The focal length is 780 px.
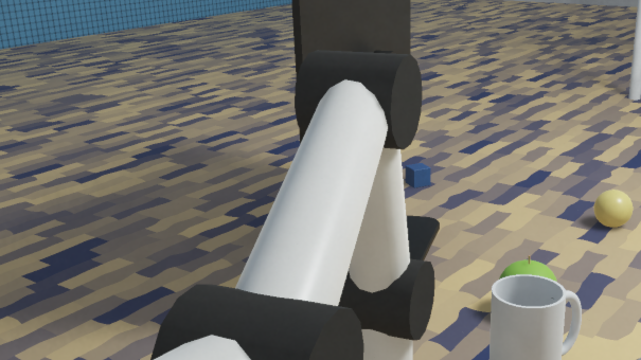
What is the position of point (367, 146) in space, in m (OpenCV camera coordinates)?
(0.027, -0.019, 0.448)

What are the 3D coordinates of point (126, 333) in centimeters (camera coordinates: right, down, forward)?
(-22.7, 18.0, 92.6)

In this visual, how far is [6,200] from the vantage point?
1.39 metres

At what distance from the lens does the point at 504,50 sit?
2.64 meters

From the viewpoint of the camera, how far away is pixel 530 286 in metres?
0.77

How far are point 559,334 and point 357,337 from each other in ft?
1.49

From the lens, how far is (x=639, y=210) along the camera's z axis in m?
1.21

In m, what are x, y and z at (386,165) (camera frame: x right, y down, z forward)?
(0.045, -0.010, 0.529)

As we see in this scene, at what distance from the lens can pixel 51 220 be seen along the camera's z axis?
1.29m

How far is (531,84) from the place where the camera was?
2.12 meters

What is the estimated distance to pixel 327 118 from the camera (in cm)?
46.1

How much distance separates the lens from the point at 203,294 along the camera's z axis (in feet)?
1.08

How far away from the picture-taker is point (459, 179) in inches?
54.71
